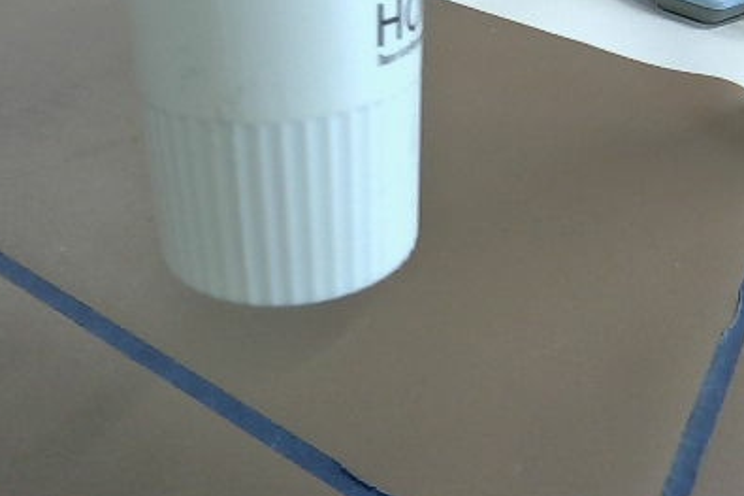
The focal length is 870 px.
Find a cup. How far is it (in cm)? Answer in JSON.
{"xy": [279, 19], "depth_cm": 22.0}
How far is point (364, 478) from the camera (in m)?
0.32
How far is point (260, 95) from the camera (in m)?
0.23
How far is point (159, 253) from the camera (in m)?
0.42
